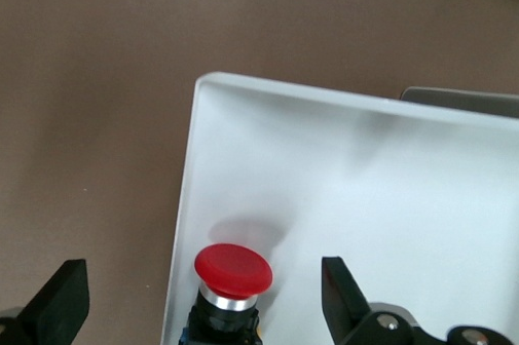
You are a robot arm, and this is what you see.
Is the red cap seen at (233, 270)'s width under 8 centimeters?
Yes
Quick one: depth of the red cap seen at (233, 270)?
0.189 meters
